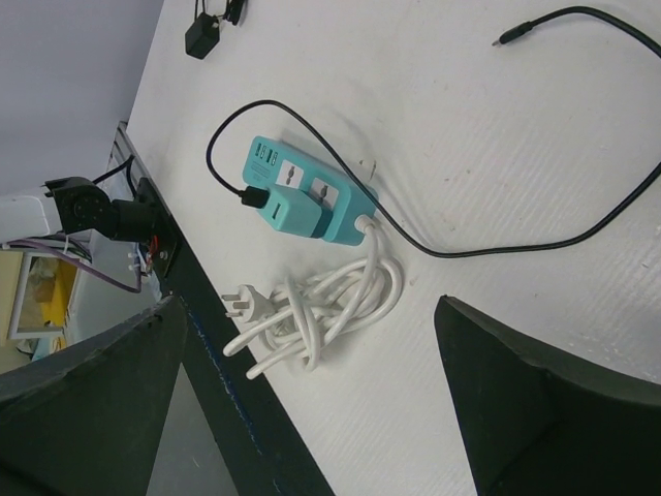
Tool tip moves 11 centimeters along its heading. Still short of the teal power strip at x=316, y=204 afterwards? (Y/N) Y
